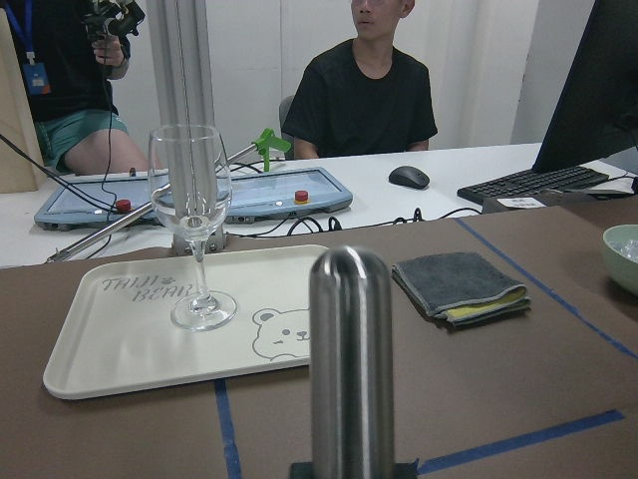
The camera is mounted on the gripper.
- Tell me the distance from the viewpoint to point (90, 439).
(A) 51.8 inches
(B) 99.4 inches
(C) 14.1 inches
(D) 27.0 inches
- C
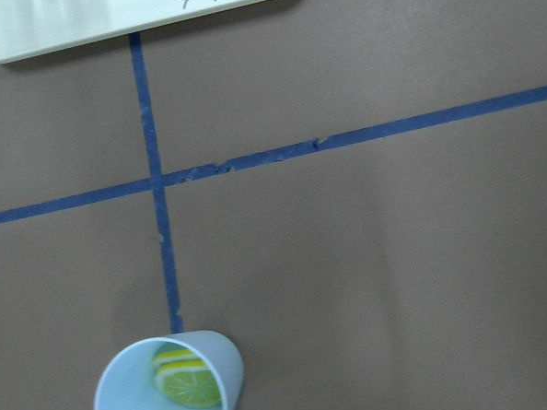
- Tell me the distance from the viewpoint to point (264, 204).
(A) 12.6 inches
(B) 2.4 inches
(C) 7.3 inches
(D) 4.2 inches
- A
